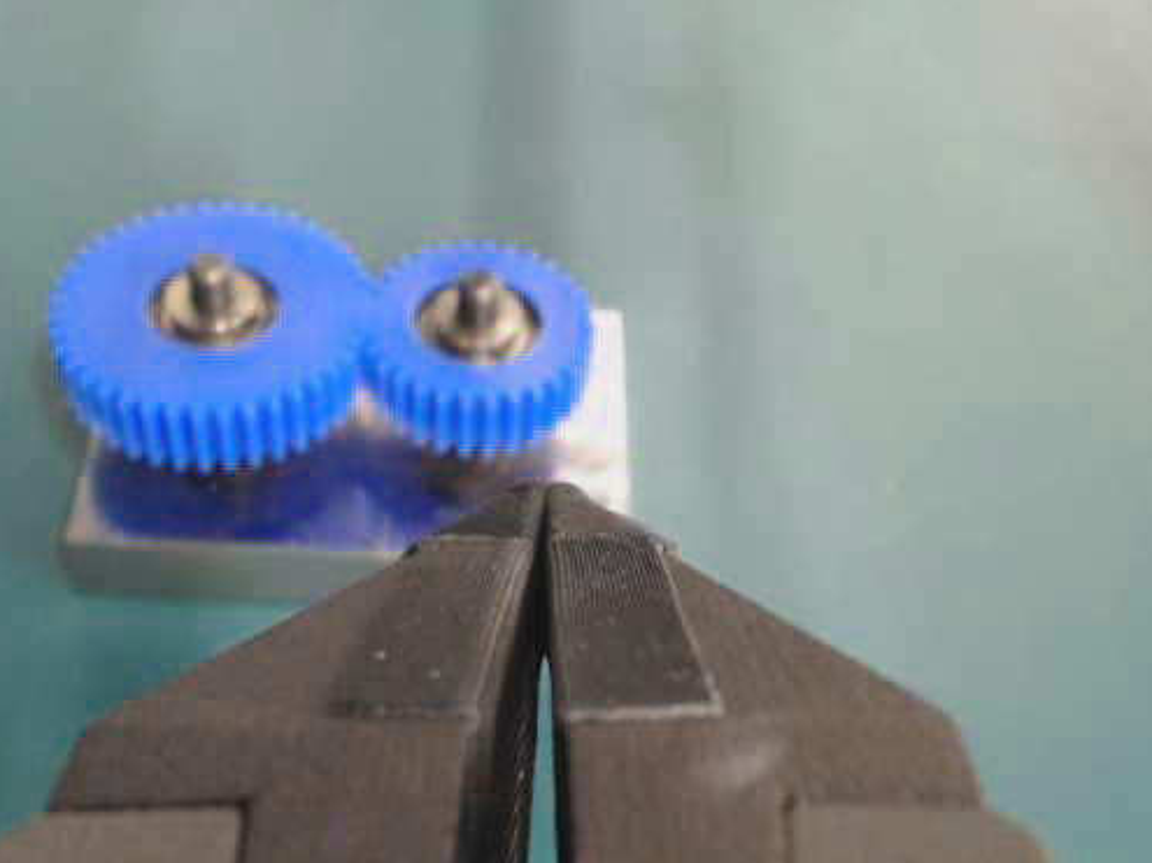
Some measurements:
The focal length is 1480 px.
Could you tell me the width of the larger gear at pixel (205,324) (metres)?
My estimate is 0.078 m.

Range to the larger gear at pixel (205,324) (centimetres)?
Its depth is about 38.9 cm.

